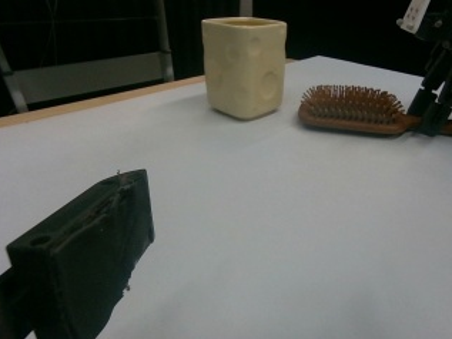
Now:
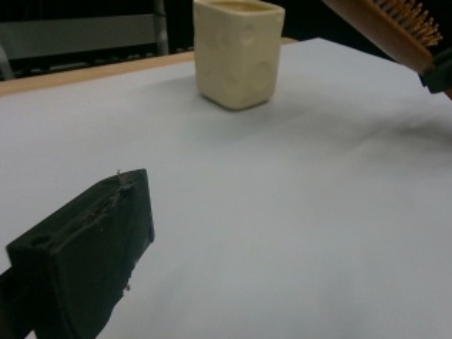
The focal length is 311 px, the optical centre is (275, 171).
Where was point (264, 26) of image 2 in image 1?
[269, 37]
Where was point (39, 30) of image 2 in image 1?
[54, 74]
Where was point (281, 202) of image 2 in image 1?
[298, 195]
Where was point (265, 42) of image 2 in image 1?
[271, 52]
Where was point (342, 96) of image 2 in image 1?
hidden
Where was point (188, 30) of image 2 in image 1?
[193, 65]
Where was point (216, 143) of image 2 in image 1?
[230, 148]
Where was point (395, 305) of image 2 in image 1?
[422, 280]
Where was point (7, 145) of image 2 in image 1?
[35, 161]
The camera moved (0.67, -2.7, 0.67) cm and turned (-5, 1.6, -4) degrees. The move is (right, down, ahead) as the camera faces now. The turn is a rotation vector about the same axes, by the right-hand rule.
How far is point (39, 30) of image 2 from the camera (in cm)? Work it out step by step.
In image 1: (54, 74)
Lens distortion: small
With the camera's turn undone = (54, 74) rotated by (5, -1.6, 4) degrees = (41, 24)
Disparity in y = 24 - 30 = -6 px, too small to triangulate
Depth ≈ 137.3 cm
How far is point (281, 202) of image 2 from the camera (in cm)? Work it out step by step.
In image 1: (298, 195)
Lens distortion: small
With the camera's turn undone = (298, 195) rotated by (5, -1.6, 4) degrees = (288, 169)
Disparity in y = 169 - 202 = -33 px
Pixels from centre = 169 - 171 = -2 px
Depth = (focal length × move down - pixels from centre × move ahead) / disparity = (311 × (-2.7) - (-2) × 0.67) / (-33) = (-839.7 - (-1.34)) / (-33) = -838.36 / (-33) = 25.4 cm
